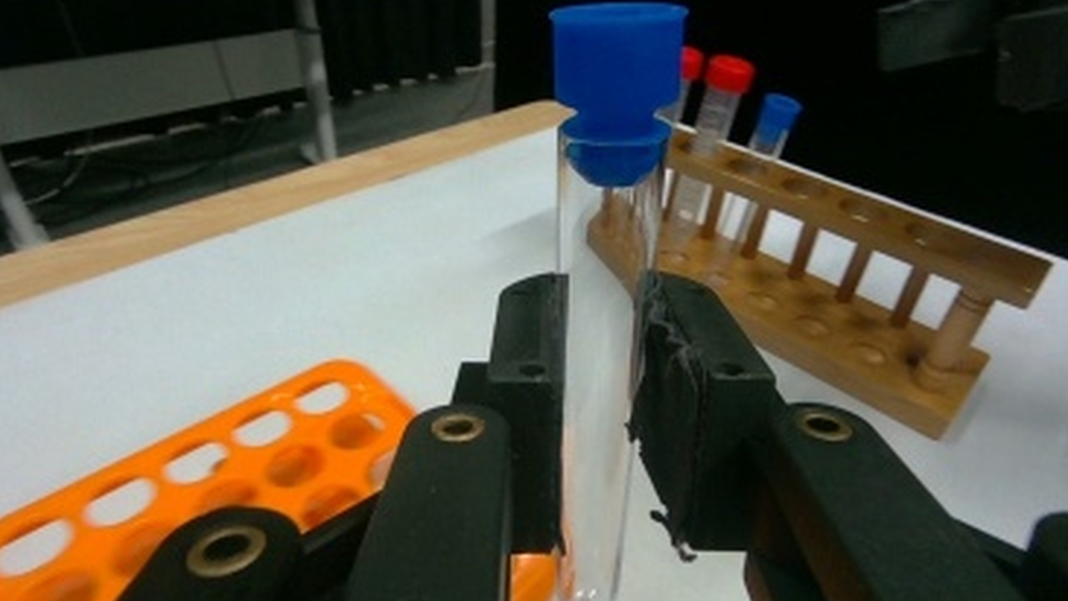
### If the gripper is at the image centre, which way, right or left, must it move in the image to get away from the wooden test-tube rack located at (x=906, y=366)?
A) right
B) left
B

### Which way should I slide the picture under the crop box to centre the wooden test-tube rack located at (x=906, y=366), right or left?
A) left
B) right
A

